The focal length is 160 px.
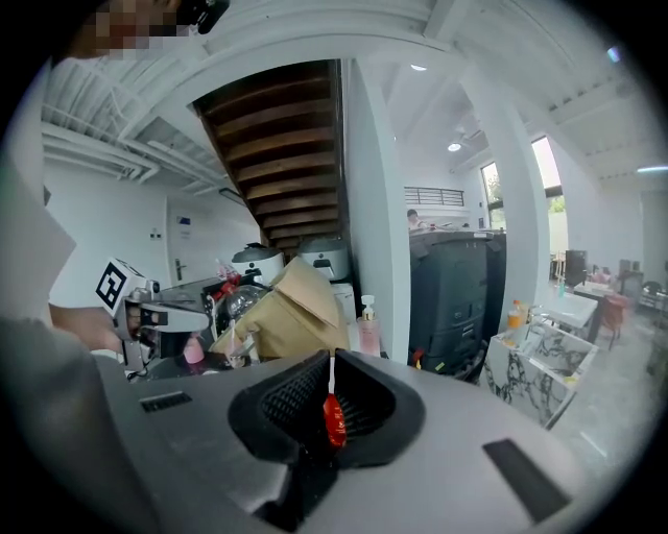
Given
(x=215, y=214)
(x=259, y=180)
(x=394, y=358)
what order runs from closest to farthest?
(x=394, y=358) → (x=259, y=180) → (x=215, y=214)

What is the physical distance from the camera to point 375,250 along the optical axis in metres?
1.05

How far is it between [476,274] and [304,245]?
1.49 m

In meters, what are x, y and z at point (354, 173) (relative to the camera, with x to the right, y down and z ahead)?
(0.199, -1.048, 1.528)

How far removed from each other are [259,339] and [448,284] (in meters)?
1.00

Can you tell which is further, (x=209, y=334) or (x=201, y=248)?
(x=201, y=248)

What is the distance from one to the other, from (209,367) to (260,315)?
1.129ft

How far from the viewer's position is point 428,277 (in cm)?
84.9

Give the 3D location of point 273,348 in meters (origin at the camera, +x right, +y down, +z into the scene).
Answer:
(-0.251, 0.318, 0.578)

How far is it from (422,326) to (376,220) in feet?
2.40

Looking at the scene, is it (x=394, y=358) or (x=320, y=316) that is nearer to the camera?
(x=320, y=316)

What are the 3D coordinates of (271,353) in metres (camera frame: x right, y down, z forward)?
(-0.264, 0.341, 0.582)

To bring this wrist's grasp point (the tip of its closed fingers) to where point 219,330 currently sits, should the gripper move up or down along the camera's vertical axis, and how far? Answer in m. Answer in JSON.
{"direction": "down", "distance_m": 0.280}

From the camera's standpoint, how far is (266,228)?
2340 millimetres

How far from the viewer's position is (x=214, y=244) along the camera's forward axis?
103.70 inches

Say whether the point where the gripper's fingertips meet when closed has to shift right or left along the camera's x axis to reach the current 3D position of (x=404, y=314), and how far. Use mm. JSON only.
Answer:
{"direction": "right", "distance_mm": 368}

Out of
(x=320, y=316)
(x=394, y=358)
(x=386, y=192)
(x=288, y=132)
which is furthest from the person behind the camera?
(x=288, y=132)

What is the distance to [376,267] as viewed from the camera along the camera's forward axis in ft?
3.50

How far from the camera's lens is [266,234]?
7.938 ft

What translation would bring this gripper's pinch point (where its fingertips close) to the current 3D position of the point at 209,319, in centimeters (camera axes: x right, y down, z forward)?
(-18.4, 2.1, 8.7)

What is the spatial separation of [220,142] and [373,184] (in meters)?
1.65

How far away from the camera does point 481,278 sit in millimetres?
827

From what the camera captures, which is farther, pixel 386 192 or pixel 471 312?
pixel 471 312

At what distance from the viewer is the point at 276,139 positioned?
127.7cm

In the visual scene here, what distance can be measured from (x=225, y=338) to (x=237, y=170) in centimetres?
189.0

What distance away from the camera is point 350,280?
163.9 centimetres

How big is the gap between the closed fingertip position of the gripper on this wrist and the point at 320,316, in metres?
0.43
